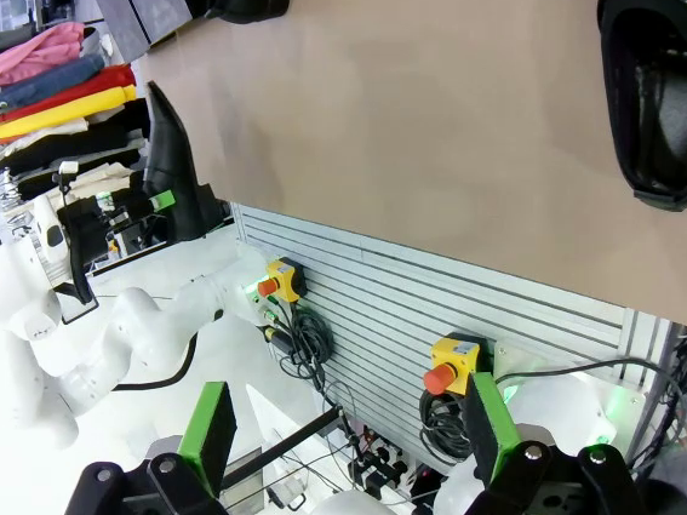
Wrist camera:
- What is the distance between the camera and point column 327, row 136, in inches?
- 21.2 inches
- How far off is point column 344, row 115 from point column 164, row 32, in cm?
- 41.5 centimetres
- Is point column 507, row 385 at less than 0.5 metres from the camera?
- no
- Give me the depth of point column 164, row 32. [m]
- 0.654 metres
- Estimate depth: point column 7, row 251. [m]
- 0.484 metres
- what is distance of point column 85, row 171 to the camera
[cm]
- 181.5 centimetres
